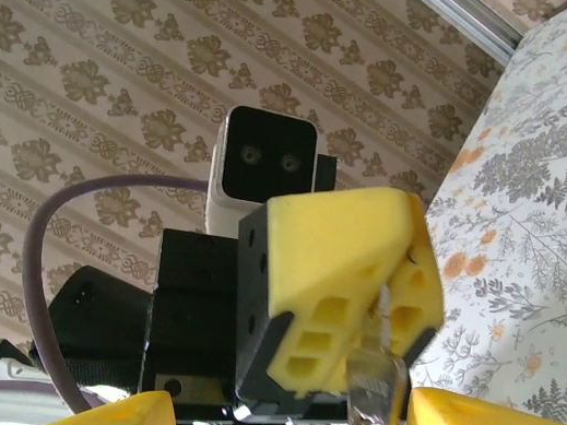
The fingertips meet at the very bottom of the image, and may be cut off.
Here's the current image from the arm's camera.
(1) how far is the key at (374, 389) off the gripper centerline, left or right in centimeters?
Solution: right 2.1
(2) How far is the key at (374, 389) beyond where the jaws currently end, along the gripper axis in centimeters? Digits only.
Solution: 1.2
